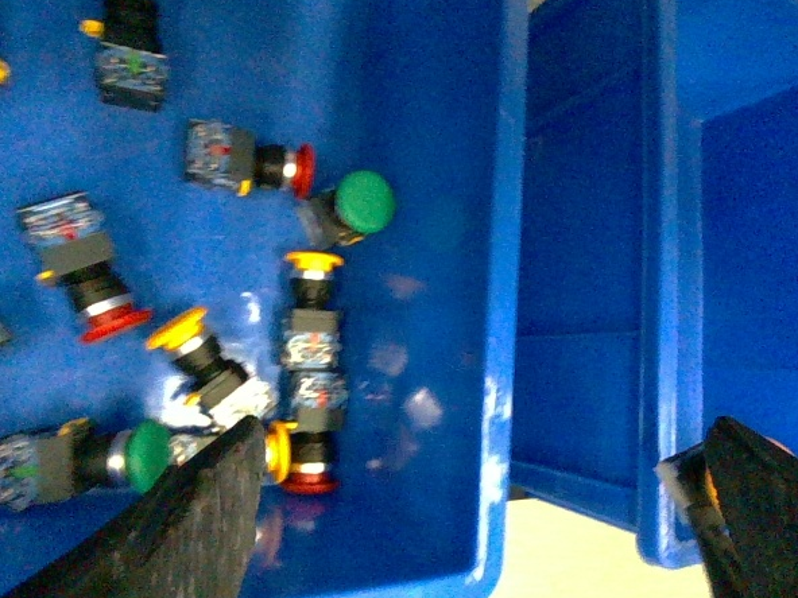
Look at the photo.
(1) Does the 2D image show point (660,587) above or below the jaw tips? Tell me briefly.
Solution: Point (660,587) appears below the jaw tips in the 2D image.
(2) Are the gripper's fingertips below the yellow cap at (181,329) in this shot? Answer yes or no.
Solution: Yes.
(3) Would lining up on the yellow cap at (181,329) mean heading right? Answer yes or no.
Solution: no
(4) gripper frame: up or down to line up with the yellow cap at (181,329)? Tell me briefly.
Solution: Move down.
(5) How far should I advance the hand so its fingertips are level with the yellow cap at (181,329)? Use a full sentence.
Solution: Projected onto the approach axis, the distance from the fingertips to the yellow cap at (181,329) comes to 0.175 metres.
